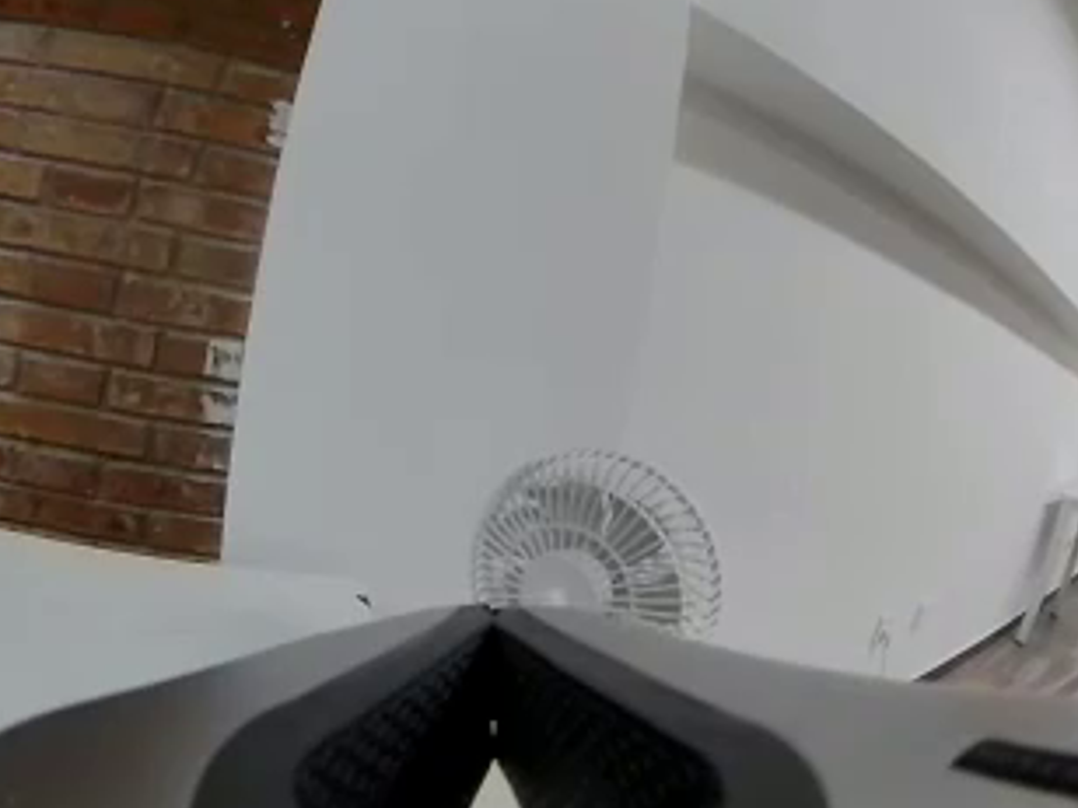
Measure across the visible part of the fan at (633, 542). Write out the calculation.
Real size ≈ 12.6 cm
Endpoints: (484, 517), (715, 556)
Size in the image = √((715 − 484)² + (556 − 517)²) = 234 px
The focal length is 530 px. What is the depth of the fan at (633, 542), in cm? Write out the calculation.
Distance from the camera = focal length × real size / size in the image = 530 × 12.6 / 234 = 28.5 cm
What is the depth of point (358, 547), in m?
0.492
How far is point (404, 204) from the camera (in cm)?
47.8
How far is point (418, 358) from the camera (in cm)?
49.5
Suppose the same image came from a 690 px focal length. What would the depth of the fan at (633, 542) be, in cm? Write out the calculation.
Distance from the camera = focal length × real size / size in the image = 690 × 12.6 / 234 = 37.2 cm
